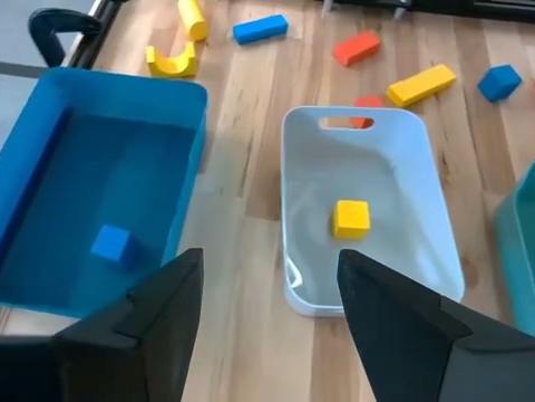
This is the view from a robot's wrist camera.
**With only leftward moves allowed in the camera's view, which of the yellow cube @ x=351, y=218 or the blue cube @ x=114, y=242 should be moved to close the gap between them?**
the yellow cube

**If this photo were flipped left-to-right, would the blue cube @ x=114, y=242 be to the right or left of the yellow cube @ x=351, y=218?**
right

